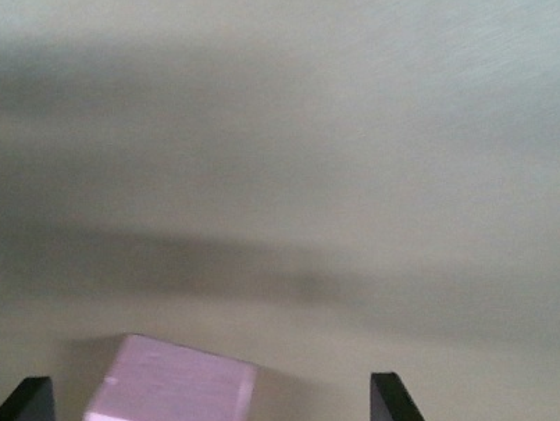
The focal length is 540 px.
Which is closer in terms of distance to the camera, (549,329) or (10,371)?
(549,329)

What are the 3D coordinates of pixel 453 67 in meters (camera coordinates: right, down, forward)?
(0.071, -0.058, 0.220)

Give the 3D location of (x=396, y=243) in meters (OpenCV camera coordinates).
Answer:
(0.052, 0.015, 0.244)

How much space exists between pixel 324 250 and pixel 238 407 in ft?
0.257

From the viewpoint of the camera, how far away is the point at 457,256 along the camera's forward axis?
9.62 inches

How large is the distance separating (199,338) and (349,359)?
73 mm

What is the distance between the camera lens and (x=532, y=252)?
0.243 meters

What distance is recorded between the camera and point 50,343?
0.876 ft

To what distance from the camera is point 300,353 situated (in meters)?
0.262

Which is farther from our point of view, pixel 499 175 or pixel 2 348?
pixel 2 348

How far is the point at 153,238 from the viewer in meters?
0.248

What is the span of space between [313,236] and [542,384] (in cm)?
13.0

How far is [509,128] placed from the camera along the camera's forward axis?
227 millimetres

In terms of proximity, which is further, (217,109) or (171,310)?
(171,310)

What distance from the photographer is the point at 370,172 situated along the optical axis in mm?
235

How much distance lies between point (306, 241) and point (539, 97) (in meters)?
0.114

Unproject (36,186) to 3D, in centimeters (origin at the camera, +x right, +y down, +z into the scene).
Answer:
(-11.3, -1.1, 24.3)

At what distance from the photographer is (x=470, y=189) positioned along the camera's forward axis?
23.5 cm

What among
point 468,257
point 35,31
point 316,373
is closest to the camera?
point 35,31

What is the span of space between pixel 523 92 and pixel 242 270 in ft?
0.466

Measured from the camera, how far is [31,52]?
224mm

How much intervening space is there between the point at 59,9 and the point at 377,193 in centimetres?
15.8

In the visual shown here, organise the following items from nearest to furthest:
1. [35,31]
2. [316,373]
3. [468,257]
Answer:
[35,31], [468,257], [316,373]
